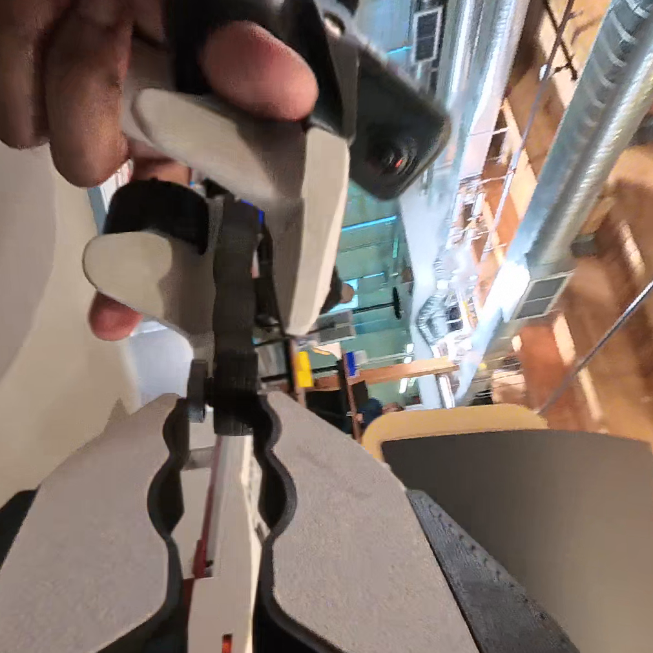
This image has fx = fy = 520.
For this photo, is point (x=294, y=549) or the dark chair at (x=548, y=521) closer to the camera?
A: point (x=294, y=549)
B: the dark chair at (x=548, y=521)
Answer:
A
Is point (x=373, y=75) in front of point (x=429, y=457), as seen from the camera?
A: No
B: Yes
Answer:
B
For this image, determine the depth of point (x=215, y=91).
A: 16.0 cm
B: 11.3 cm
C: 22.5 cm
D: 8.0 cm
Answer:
A
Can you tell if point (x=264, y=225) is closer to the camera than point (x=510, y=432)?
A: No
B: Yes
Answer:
B
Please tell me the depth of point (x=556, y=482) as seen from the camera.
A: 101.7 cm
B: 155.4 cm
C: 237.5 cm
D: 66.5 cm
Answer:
D
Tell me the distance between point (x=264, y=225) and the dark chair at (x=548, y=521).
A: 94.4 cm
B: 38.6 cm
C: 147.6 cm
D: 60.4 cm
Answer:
D
